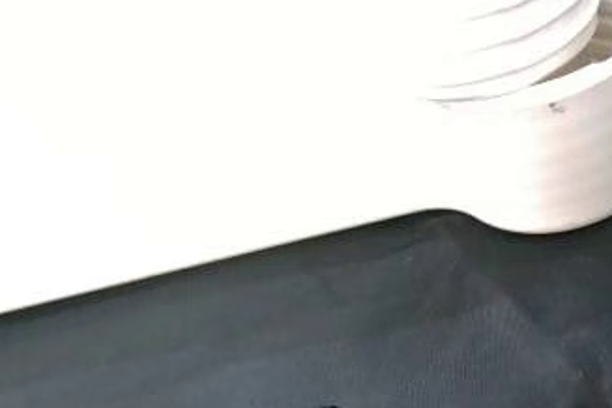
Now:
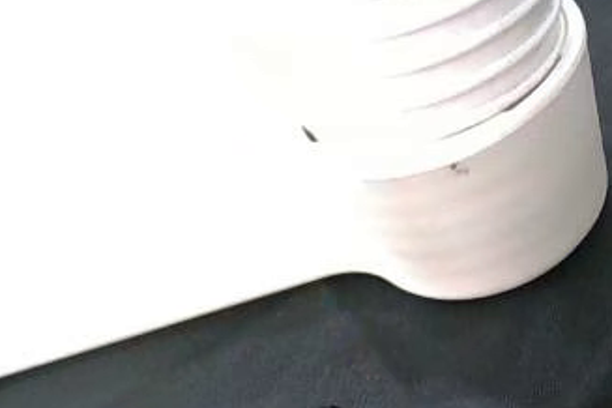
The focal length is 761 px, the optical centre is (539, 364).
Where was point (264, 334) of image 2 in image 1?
[368, 259]
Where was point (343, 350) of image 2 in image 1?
[448, 279]
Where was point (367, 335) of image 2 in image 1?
[473, 266]
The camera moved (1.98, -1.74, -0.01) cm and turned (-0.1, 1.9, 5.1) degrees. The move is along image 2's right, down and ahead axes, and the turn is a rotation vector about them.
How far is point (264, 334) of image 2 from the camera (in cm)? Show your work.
In image 1: (368, 259)
Lens distortion: small
Corrected for the turn = (368, 259) rotated by (0.1, -1.9, -5.1) degrees = (332, 274)
Parallax in x = 332 − 264 = 68 px
Pixels from centre = 332 − 539 = -207 px
Depth = (focal length × move right − pixels from centre × move ahead) ÷ parallax = (761 × 1.98 − (-207) × (-0.01)) ÷ 68 = (1506.78 − 2.07) ÷ 68 = 1504.71 ÷ 68 = 22.1 cm
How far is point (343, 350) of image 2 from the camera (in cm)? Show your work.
In image 1: (448, 279)
Lens distortion: small
Corrected for the turn = (448, 279) rotated by (0.1, -1.9, -5.1) degrees = (415, 287)
Parallax in x = 415 − 343 = 72 px
Pixels from centre = 415 − 539 = -124 px
Depth = (focal length × move right − pixels from centre × move ahead) ÷ parallax = (761 × 1.98 − (-124) × (-0.01)) ÷ 72 = (1506.78 − 1.24) ÷ 72 = 1505.54 ÷ 72 = 20.9 cm
